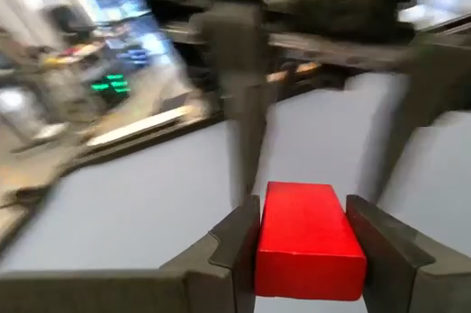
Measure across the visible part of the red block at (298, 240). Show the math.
True size ≈ 2.9 cm
Edges: (259, 238), (357, 244)
Size in the image = sqrt((357 - 259)^2 + (244 - 238)^2) = 98 px
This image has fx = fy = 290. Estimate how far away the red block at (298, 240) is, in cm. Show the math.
Distance = focal length * true size / size in the image = 290 * 2.9 / 98 = 8.6 cm
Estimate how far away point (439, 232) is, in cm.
25.6
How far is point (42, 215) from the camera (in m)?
0.511
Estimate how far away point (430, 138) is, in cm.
36.0
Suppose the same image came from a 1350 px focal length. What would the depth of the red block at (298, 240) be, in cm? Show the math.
Distance = focal length * true size / size in the image = 1350 * 2.9 / 98 = 39.9 cm
